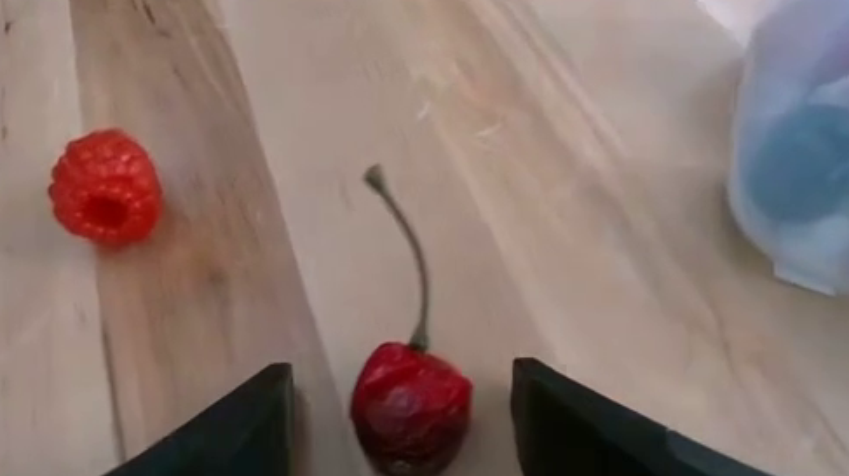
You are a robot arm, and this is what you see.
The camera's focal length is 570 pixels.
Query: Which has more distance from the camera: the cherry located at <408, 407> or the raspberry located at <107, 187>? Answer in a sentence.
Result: From the camera's viewpoint, the farther of the raspberry located at <107, 187> and the cherry located at <408, 407> is the raspberry.
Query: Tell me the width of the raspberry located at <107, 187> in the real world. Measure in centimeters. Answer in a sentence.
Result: The true width of the raspberry located at <107, 187> is 2.2 centimeters.
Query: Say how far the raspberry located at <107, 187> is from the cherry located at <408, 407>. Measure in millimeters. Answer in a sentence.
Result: Taking depth into account, the raspberry located at <107, 187> and the cherry located at <408, 407> are 76 millimeters apart.
